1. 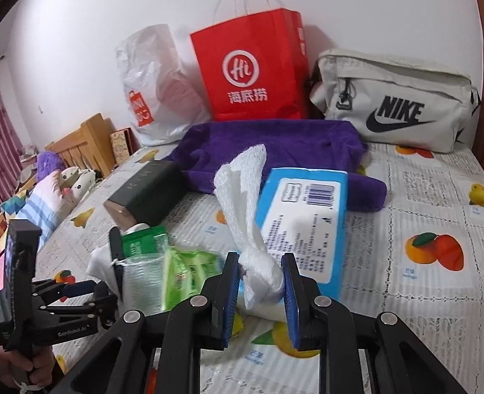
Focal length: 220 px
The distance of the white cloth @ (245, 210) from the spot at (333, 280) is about 3.3 inches.
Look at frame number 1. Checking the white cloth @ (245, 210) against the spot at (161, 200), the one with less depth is the white cloth @ (245, 210).
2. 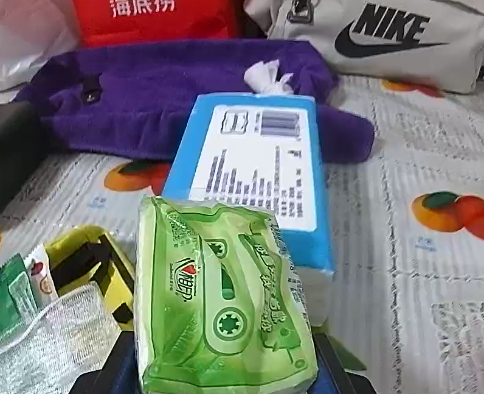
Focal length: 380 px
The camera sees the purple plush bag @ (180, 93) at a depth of 15.9 inches.
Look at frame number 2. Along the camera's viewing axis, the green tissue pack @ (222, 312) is 4.0 inches out.
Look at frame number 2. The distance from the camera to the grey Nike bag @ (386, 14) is 15.3 inches.
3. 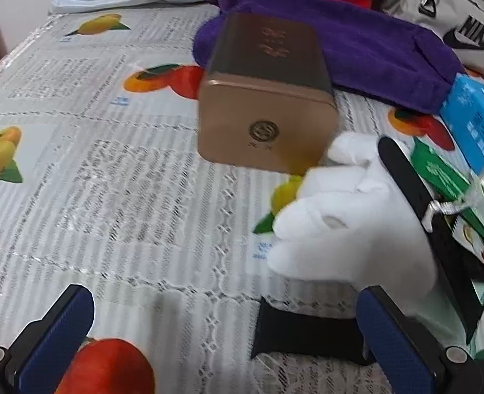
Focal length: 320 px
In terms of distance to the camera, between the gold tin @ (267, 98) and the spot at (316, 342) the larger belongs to the gold tin @ (267, 98).
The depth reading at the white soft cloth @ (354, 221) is 5.1 inches.
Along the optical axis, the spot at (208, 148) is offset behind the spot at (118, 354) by 2.8 inches.
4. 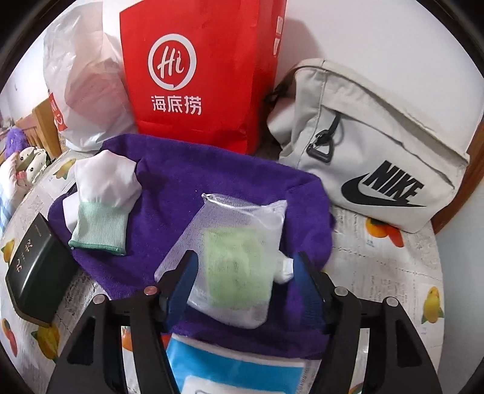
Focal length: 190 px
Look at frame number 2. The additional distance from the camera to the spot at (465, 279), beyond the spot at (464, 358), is 1.6 inches.
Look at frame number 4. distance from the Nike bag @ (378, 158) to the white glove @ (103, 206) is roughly 12.8 inches
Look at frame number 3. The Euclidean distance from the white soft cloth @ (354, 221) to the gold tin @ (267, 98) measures 3.2 inches.
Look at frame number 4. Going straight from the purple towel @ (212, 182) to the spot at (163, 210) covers 2.9 inches.
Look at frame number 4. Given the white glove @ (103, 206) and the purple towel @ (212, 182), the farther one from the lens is the purple towel.
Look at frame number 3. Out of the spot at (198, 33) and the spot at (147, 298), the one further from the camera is the spot at (198, 33).
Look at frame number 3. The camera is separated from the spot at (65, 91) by 9.5 inches.
